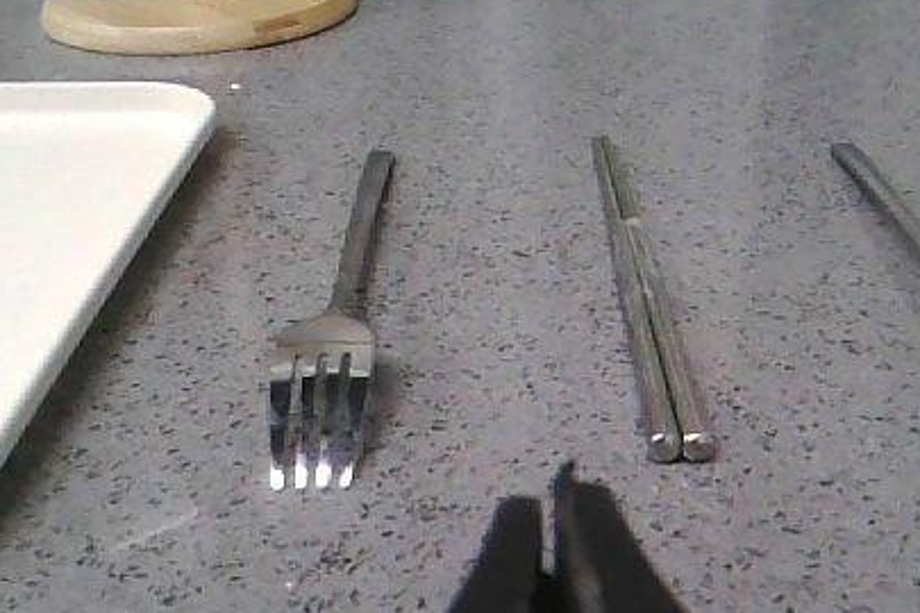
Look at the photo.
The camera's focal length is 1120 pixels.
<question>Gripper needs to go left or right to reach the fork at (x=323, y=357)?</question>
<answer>left</answer>
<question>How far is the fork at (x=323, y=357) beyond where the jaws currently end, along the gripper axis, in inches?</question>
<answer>5.6 in</answer>
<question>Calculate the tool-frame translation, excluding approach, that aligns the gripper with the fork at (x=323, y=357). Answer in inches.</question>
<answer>2.1 in to the left, 1.7 in down</answer>
